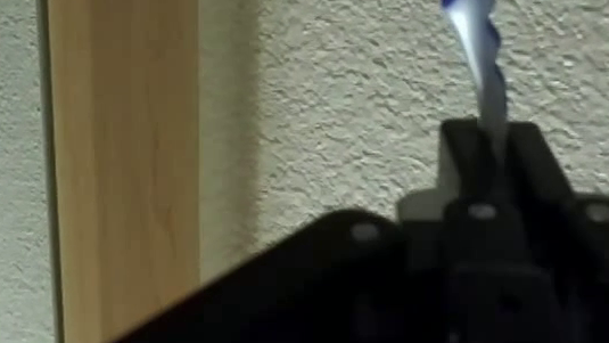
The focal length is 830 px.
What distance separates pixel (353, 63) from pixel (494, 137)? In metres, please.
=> Close to 0.189 m.
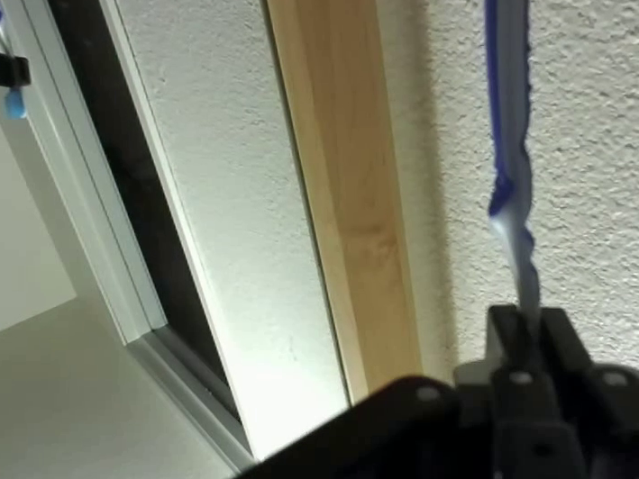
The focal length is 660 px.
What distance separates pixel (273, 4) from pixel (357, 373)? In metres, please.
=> Close to 0.252 m.
